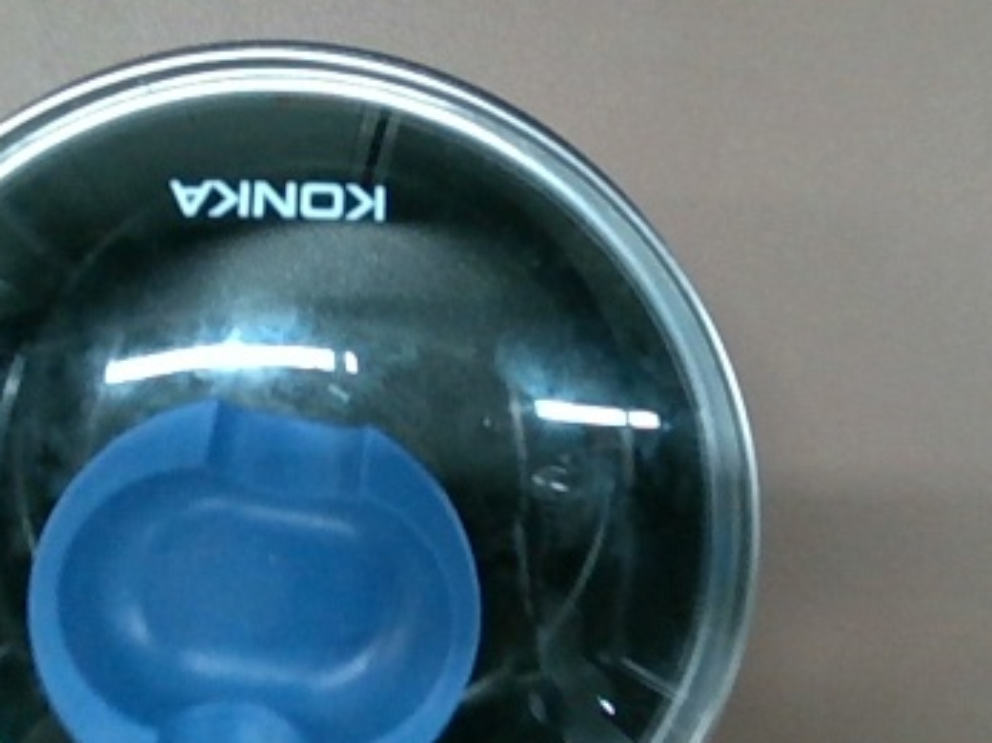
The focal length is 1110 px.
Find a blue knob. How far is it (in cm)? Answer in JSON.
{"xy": [253, 604], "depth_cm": 16.0}
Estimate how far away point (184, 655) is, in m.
0.159
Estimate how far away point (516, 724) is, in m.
0.217
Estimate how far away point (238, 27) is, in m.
0.274
